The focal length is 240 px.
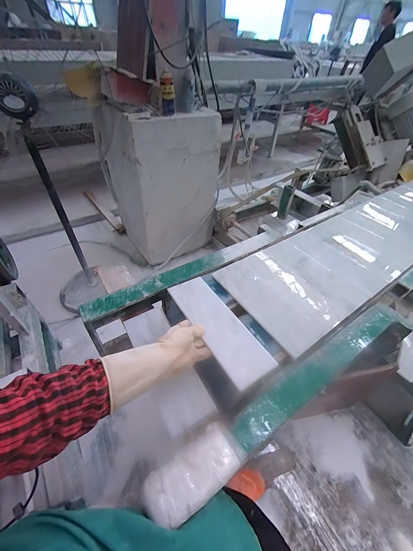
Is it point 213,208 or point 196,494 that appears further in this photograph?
point 213,208

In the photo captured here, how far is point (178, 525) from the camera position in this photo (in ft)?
1.15

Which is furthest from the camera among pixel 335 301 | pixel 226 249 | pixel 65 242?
pixel 65 242

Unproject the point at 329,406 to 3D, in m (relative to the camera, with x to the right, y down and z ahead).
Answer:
(0.549, 0.584, 1.062)

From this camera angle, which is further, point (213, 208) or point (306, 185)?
point (306, 185)

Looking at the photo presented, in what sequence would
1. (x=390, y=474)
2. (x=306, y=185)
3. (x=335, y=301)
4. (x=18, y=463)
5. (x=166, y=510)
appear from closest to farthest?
(x=18, y=463) → (x=166, y=510) → (x=335, y=301) → (x=390, y=474) → (x=306, y=185)

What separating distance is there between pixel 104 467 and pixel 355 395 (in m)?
1.05

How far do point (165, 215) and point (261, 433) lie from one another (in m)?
1.33

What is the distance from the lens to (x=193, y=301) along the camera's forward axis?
0.60 metres

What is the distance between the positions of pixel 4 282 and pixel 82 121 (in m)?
1.41

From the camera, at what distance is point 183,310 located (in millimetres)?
592

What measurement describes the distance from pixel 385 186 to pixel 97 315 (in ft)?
4.63

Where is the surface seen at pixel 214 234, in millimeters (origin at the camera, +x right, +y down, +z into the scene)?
(66, -328, 1877)

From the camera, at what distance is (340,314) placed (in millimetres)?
603

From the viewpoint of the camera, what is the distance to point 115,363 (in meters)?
0.37

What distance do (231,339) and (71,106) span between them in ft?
5.35

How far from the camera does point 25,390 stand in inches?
11.40

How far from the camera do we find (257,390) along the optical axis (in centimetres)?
51.7

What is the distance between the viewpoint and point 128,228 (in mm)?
1924

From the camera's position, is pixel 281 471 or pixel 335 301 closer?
pixel 335 301

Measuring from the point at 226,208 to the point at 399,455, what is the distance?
1546 mm

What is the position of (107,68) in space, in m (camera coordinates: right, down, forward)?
(-0.413, -0.862, 0.988)

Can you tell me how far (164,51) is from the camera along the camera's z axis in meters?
1.09
